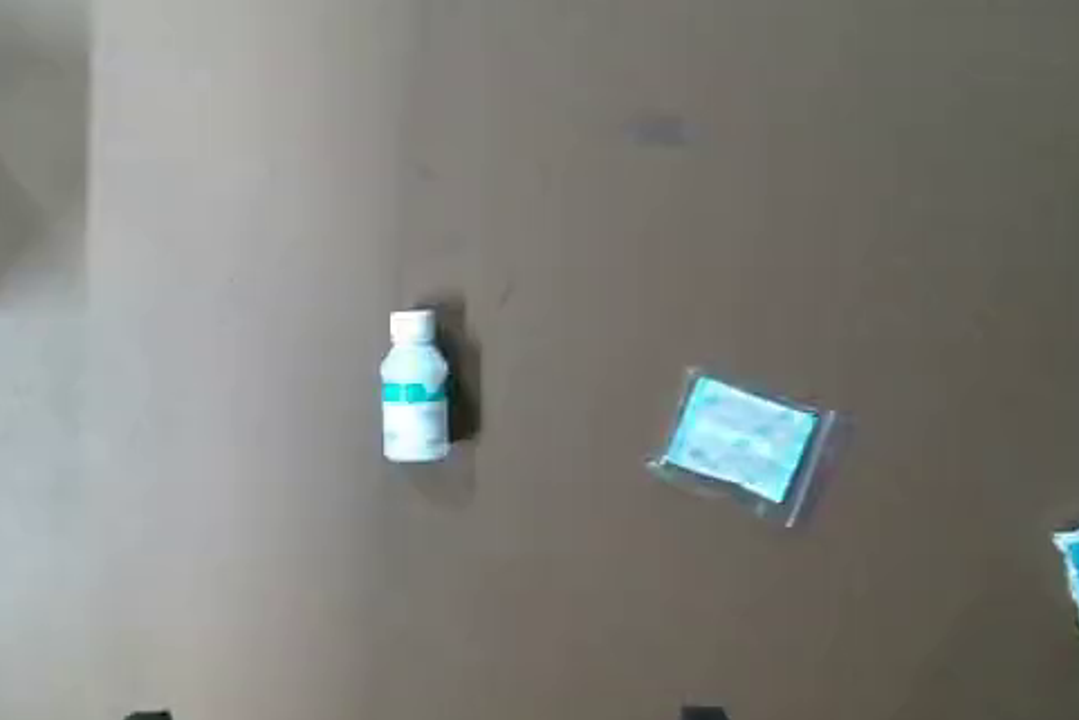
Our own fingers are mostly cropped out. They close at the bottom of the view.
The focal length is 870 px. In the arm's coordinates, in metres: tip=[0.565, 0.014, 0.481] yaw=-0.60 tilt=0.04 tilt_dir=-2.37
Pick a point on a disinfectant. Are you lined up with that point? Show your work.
Disinfectant: at (413, 371)
Where the gripper would land: (478, 387)
Gap right in the image ~ -0.043 m
Gap up in the image ~ 0.017 m
Image right, in the arm's axes = (cos(yaw), sin(yaw)) = (cos(-0.60), sin(-0.60)) = (0.825, -0.565)
Image up, in the arm's axes = (-sin(yaw), cos(yaw)) = (0.565, 0.825)
Move = gap right * image right + gap up * image up = -0.043 * (0.825, -0.565) + 0.017 * (0.565, 0.825) = (-0.026, 0.038) m
New position = tip + move = (0.565, 0.014) + (-0.026, 0.038) = (0.539, 0.052) m
Distance to move = sqrt((-0.026)**2 + 0.038**2) = 0.046 m
Lined up (within 0.02 m)? 0.046 >= 0.02, so no
